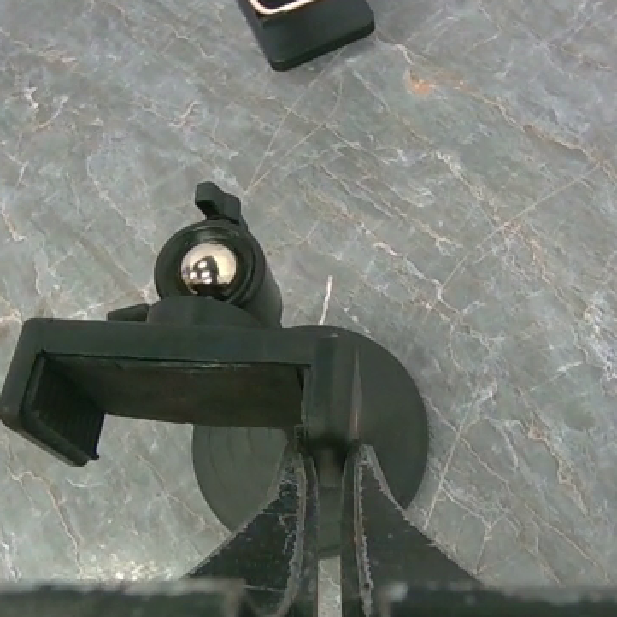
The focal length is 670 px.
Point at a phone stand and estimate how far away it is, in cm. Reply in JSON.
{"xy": [322, 28], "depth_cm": 40.2}
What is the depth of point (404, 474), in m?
0.31
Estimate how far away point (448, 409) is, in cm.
32.2
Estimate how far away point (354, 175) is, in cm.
37.5
